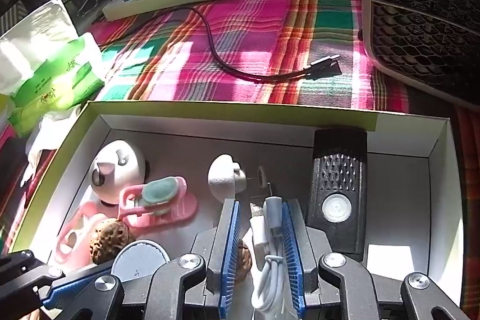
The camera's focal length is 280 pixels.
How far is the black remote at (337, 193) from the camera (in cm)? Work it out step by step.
Physical size ≈ 2.6 cm
Edges: (309, 192), (366, 195)
Apparent size = √((366 - 309)² + (195 - 192)²) = 57 px
Distance from the camera = focal length · physical size / apparent size = 280 · 2.6 / 57 = 12.8 cm
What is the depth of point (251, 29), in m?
0.261
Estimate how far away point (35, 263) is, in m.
0.106
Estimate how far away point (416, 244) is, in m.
0.114
